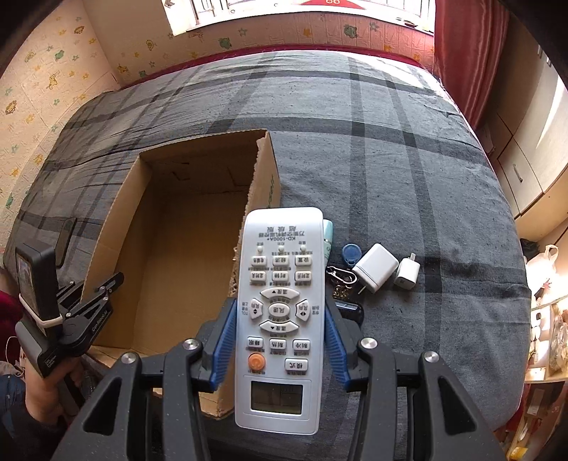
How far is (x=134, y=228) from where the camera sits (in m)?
0.273

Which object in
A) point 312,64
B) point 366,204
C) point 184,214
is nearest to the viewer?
point 366,204

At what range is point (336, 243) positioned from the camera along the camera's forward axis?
0.942 feet

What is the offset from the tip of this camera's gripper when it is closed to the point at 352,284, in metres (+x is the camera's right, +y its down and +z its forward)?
(0.085, 0.009, 0.120)

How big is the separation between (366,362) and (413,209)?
0.298m

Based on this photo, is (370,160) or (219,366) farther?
(370,160)

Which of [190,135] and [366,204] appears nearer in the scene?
[366,204]

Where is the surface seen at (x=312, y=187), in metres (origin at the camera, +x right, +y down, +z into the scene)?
(0.051, -0.093, 0.331)

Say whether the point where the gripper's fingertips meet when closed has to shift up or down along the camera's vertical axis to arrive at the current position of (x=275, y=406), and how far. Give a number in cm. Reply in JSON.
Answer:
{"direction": "down", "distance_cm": 4.8}

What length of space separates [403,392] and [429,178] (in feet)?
1.124

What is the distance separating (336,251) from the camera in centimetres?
28.3

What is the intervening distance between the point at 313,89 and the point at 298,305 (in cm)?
58.6

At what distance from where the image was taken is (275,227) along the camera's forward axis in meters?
0.122

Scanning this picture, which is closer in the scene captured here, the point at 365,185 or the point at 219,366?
the point at 219,366

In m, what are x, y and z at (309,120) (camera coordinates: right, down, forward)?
(0.061, -0.266, 0.406)

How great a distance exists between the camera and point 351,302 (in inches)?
9.15

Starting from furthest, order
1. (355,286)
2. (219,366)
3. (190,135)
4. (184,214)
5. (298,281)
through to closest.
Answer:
(190,135) → (184,214) → (355,286) → (298,281) → (219,366)

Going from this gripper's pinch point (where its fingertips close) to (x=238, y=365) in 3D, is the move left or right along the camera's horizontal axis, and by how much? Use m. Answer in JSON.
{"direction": "left", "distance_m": 0.023}

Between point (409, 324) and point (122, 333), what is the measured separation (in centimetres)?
39.6

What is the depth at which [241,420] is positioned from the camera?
0.091 metres

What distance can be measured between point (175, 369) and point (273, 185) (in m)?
0.240

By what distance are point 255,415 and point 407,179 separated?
381 millimetres

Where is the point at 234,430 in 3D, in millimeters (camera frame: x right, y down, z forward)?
(-57, 230, 196)

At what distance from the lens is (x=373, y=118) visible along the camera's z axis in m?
0.394

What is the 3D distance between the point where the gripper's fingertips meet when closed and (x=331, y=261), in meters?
0.164

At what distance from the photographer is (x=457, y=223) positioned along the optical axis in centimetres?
26.8

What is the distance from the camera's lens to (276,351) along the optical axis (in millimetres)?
101
